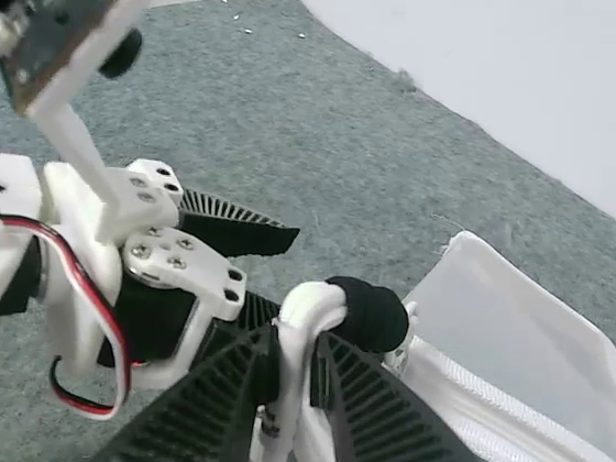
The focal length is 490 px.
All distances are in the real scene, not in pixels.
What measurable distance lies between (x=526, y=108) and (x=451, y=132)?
0.296 ft

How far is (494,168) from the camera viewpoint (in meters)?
0.574

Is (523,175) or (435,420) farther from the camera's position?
(523,175)

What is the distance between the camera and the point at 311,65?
0.658 m

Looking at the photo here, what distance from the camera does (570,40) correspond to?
51.2 centimetres

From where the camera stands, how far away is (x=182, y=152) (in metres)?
0.492

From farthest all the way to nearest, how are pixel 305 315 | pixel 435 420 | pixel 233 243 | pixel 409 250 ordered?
pixel 409 250, pixel 233 243, pixel 305 315, pixel 435 420

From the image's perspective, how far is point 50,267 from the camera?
0.157 metres

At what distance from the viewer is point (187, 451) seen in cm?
8.5

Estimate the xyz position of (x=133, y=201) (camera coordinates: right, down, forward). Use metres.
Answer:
(-0.055, -0.009, 0.161)

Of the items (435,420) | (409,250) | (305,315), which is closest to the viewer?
(435,420)

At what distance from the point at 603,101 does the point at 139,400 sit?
524mm

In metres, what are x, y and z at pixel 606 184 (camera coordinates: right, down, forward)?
(0.343, -0.054, 0.561)

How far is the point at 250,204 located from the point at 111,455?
383mm

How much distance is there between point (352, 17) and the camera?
2.378 feet

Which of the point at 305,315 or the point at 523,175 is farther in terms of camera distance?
the point at 523,175

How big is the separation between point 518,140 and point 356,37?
0.281 meters

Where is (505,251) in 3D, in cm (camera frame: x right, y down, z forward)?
(19.4, 2.0, 48.0)

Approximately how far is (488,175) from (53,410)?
0.479 meters

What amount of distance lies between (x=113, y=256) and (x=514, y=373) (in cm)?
24.0

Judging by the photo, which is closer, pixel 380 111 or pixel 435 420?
pixel 435 420

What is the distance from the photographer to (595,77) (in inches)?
20.10

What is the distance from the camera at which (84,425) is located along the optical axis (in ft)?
0.881
